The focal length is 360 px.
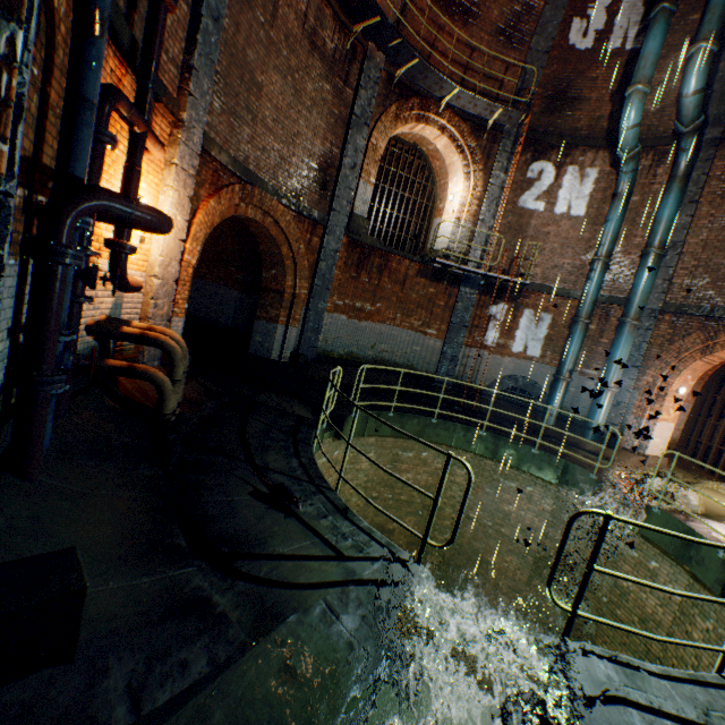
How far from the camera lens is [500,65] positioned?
12.2m

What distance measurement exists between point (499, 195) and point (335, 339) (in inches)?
302

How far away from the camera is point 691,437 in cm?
1227

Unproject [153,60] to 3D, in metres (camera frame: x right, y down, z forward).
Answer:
(-2.54, -3.67, 4.41)

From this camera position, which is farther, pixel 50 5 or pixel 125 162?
pixel 125 162

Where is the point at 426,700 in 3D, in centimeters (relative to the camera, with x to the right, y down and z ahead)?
(48, 253, 271)

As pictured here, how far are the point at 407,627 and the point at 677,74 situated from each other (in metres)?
16.3

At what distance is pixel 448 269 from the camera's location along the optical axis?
43.3ft

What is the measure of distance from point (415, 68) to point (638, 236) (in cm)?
868

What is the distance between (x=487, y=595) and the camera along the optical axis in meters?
10.8

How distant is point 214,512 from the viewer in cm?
379

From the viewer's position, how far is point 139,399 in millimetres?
5703

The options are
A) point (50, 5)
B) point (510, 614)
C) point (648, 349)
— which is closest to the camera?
point (50, 5)

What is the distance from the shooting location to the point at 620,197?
11.4 metres

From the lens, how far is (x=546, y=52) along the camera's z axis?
39.0ft

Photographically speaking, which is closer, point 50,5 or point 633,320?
point 50,5

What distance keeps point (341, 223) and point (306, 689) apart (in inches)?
431

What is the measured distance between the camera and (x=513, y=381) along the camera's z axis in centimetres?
1316

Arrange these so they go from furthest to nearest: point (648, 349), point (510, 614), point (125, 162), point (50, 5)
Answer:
1. point (648, 349)
2. point (510, 614)
3. point (125, 162)
4. point (50, 5)

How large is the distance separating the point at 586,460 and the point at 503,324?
580 cm

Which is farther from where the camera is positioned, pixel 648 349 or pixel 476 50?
pixel 476 50

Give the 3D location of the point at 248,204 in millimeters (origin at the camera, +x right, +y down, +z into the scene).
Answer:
(-2743, -3808, 8734)

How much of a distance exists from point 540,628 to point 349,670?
994 cm
